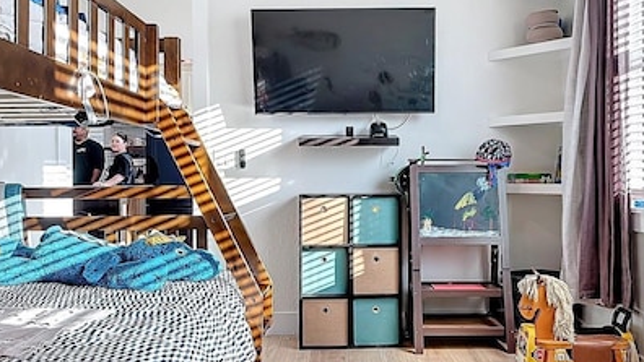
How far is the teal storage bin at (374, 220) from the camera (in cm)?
359.6
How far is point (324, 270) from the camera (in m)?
3.590
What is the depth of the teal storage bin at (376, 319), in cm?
359.0
